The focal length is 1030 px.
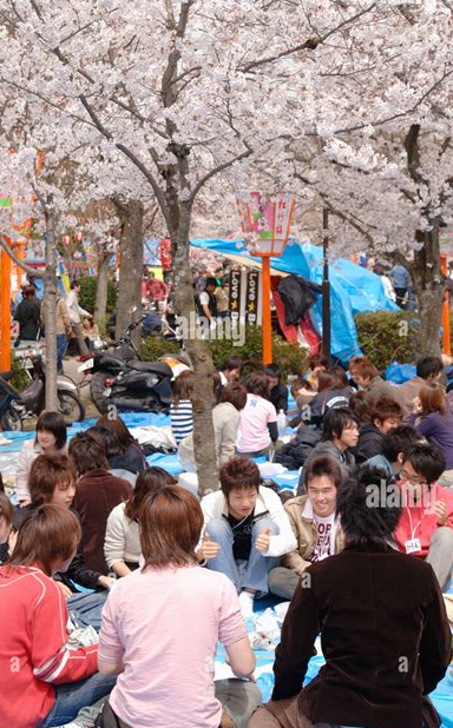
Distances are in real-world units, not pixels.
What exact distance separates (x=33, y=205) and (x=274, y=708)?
29.3 ft

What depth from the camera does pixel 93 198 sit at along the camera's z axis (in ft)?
41.5

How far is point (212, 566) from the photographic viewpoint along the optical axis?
5684 millimetres

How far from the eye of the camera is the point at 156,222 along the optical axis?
21684 mm

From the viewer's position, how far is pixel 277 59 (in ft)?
26.2

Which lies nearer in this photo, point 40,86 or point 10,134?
point 40,86

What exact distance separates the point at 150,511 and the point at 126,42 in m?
6.23

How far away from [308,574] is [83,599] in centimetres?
202

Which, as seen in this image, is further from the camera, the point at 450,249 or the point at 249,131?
the point at 450,249

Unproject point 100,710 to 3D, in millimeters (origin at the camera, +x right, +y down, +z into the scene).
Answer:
(-510, 1409, 4163)

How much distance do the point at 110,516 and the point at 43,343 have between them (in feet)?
29.2

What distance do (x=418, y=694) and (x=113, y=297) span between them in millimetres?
22247

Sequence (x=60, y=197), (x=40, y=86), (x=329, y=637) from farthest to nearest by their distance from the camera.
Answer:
(x=60, y=197) → (x=40, y=86) → (x=329, y=637)

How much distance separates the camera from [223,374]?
1099cm

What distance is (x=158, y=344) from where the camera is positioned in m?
15.4

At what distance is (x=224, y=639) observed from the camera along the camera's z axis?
3.64 meters

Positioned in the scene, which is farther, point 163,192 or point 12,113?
point 12,113

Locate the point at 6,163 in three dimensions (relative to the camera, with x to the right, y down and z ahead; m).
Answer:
(-2.18, -1.99, 10.13)

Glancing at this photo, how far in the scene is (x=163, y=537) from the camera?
12.0 feet

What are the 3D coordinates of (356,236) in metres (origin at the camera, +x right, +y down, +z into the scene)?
(1.78, -1.75, 14.02)

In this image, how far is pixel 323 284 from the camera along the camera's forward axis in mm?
14871

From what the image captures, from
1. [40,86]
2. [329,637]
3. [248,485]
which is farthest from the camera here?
[40,86]

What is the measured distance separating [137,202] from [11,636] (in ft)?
38.4
